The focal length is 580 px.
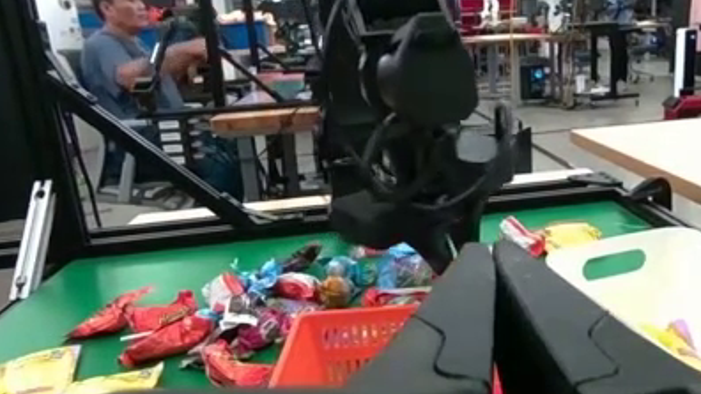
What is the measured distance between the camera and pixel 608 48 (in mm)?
4913

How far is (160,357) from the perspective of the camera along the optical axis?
50.4cm

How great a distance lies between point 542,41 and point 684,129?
13.901ft

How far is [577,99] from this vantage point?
497.1cm

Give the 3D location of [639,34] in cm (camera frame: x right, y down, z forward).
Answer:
(263.3, -148.7, 489.0)

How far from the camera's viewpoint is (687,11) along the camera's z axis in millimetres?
4189

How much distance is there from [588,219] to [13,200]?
3851 mm

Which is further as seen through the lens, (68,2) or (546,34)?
(546,34)

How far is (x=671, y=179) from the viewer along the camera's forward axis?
29.91 inches

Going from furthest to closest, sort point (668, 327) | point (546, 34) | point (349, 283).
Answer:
point (546, 34)
point (349, 283)
point (668, 327)

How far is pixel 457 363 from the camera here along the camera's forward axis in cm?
6.2

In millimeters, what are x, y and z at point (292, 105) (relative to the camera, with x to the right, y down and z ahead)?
(-198, -331, 2100)

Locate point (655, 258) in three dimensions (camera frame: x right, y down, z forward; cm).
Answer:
(24.1, 4.9, 42.6)

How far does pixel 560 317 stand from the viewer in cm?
7.1

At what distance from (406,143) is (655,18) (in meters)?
5.305

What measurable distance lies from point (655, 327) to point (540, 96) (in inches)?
199.41

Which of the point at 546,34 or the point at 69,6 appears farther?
the point at 546,34

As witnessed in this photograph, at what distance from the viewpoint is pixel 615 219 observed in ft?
2.233

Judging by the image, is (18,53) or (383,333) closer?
(383,333)

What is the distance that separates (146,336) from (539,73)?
507.6 cm

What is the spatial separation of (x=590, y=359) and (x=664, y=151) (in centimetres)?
96.6

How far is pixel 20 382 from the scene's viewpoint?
0.490 meters

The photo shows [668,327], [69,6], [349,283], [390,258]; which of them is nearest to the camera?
[668,327]
